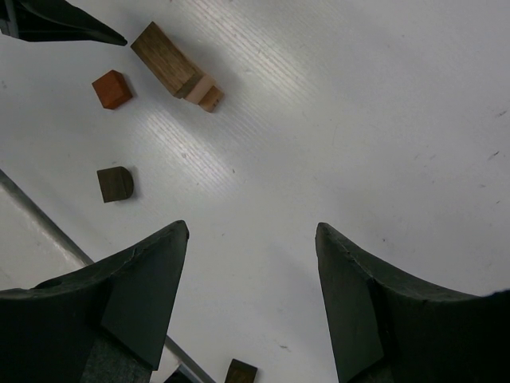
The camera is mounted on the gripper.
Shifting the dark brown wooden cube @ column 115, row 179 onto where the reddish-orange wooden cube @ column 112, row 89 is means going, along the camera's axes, 0.000 metres to the left, 0.093 metres up and 0.008 metres back.
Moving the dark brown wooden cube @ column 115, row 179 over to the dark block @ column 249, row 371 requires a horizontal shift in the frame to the right.
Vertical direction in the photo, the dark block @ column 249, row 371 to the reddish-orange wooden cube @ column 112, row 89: up.
